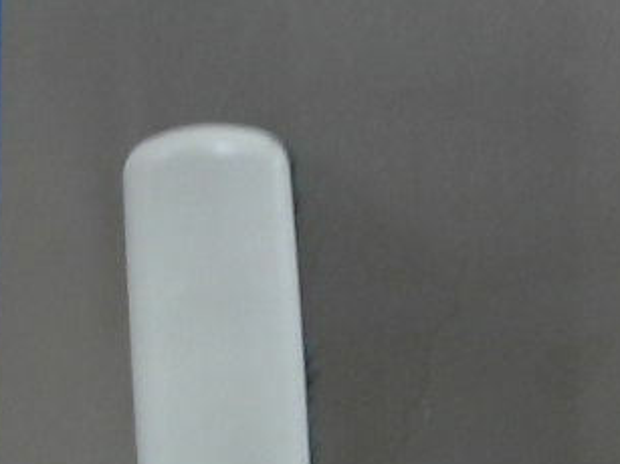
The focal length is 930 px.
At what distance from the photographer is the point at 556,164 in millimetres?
273

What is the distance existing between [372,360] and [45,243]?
105mm

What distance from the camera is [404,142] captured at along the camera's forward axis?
0.905 ft

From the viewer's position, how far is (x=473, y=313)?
0.272m

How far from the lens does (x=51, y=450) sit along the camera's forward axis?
0.278 metres

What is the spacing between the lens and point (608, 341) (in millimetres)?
269

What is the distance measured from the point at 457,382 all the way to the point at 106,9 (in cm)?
15.3

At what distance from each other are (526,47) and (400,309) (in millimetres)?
84

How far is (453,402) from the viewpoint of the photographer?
271 millimetres

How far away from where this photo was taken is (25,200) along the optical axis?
0.925 feet

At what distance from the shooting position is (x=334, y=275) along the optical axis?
0.901 feet

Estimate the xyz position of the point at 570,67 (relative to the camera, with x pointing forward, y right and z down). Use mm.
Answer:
(274, 75, -47)

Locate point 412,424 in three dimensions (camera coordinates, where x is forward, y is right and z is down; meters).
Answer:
(0.271, 0.030, 0.056)

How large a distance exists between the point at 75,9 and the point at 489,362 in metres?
0.163

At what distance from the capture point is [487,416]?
270mm

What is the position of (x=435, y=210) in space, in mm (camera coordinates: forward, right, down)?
(274, 36, -6)

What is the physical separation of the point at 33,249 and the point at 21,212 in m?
0.012
